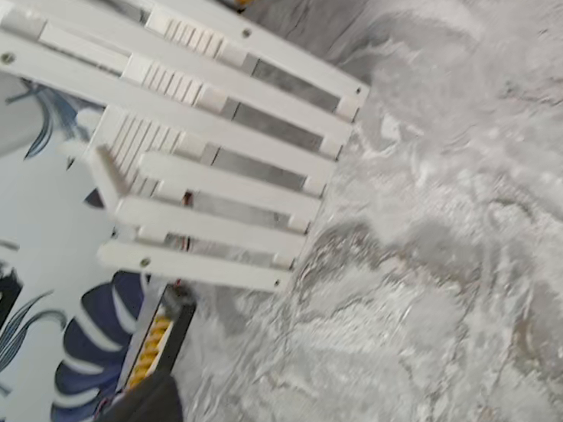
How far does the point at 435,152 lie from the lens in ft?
1.357

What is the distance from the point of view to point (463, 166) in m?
0.384

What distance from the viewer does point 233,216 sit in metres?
0.545

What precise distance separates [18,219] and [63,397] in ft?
0.760

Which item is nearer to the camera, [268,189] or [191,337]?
[268,189]

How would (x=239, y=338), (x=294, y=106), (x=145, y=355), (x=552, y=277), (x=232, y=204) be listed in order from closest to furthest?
(x=552, y=277)
(x=294, y=106)
(x=232, y=204)
(x=239, y=338)
(x=145, y=355)

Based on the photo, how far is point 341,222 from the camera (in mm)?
499

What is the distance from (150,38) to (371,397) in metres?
0.308

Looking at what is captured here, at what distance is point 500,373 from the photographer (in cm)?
32.2

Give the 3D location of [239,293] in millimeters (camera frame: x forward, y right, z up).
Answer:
(619, -37, -78)

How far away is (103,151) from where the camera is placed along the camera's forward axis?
470 mm

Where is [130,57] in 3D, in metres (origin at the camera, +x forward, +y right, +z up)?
(0.444, -0.114, 0.116)

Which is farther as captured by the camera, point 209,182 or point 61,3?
point 209,182

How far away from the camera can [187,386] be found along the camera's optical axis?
2.161 ft

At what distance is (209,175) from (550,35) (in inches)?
12.18

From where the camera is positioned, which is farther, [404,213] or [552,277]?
[404,213]

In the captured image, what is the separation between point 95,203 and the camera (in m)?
0.863

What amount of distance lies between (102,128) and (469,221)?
298 millimetres

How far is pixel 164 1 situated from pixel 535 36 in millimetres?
288

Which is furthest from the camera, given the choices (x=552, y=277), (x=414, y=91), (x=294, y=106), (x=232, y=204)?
(x=232, y=204)

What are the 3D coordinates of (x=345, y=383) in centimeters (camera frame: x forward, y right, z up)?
(44.4, 5.5, -12.6)

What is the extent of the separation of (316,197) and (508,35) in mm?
248

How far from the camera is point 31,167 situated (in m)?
0.822
